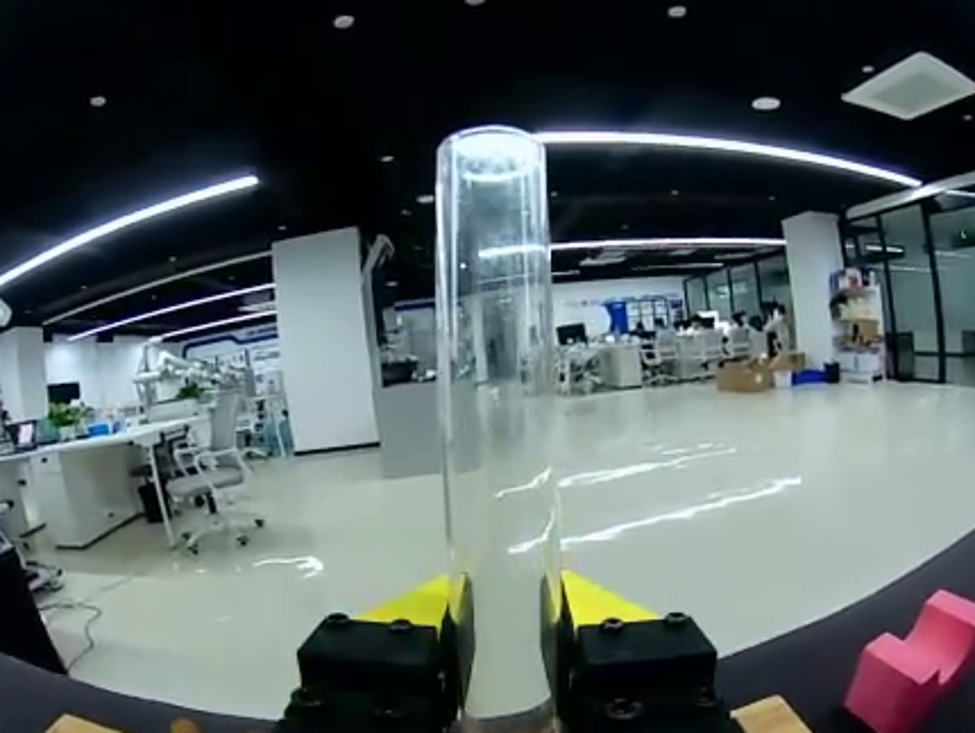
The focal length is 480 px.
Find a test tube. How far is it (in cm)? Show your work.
Pixel: (493, 243)
Edge pixels: (445, 488), (554, 485)
Size in pixels = √((554 − 445)² + (488 − 485)²) = 109 px
Actual size ≈ 2.0 cm
Depth = focal length × actual size ÷ size in pixels = 480 × 2.0 ÷ 109 = 8.8 cm
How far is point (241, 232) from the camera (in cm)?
413.4
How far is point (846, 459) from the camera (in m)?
2.777
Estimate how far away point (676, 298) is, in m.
5.390
